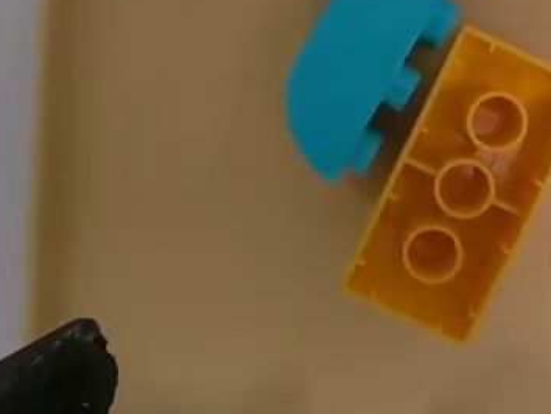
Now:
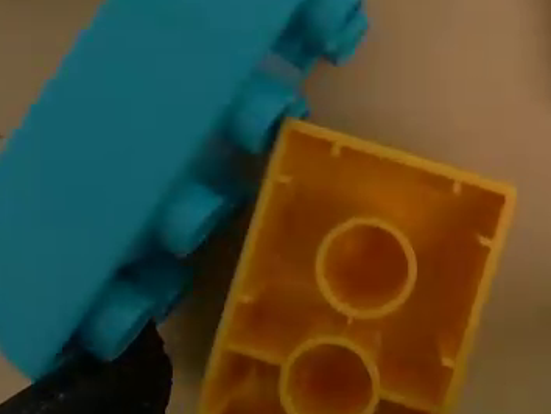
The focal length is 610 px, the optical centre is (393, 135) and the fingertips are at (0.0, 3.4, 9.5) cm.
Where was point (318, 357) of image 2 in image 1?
[459, 172]
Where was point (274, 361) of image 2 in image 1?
[432, 172]
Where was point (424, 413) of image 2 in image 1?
[517, 215]
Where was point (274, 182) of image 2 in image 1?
[451, 63]
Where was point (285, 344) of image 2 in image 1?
[441, 163]
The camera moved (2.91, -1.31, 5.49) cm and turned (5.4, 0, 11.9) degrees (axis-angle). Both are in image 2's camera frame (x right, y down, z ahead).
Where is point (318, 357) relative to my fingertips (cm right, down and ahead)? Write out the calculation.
In image 1: (459, 172)
Lens distortion: small
Without the rotation = (459, 172) rotated by (-5.4, 0, -11.9) degrees = (472, 215)
Parallax in x = 472 - 318 = 154 px
Pixels from centre = 472 - 393 = 79 px
Depth = (focal length * move right - pixels from centre * move ahead) / parallax = (610 * 2.91 - 79 * 5.49) / 154 = (1775.1 - 433.71) / 154 = 1341.39 / 154 = 8.7 cm
Right of the camera = (x - centre x) * depth / focal length = (318 - 393) * 8.7 / 610 = -1.1 cm
Down from the camera = (y - centre y) * depth / focal length = (357 - 135) * 8.7 / 610 = 3.2 cm
Offset = (right, down, depth) - fingertips = (-1.1, 3.2, 8.7) - (0.0, 3.4, 9.5) = (-1.1, -0.2, -0.8) cm
Between the fingers? yes
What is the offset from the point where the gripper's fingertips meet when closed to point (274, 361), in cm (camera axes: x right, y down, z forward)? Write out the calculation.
In image 1: (432, 172)
Lens distortion: small
Without the rotation = (432, 172) rotated by (-5.4, 0, -11.9) degrees = (445, 221)
Parallax in x = 445 - 274 = 171 px
Pixels from centre = 445 - 393 = 52 px
Depth = (focal length * move right - pixels from centre * move ahead) / parallax = (610 * 2.91 - 52 * 5.49) / 171 = (1775.1 - 285.48) / 171 = 1489.62 / 171 = 8.7 cm
Right of the camera = (x - centre x) * depth / focal length = (274 - 393) * 8.7 / 610 = -1.7 cm
Down from the camera = (y - centre y) * depth / focal length = (361 - 135) * 8.7 / 610 = 3.2 cm
Offset = (right, down, depth) - fingertips = (-1.7, 3.2, 8.7) - (0.0, 3.4, 9.5) = (-1.7, -0.2, -0.8) cm
Between the fingers? yes
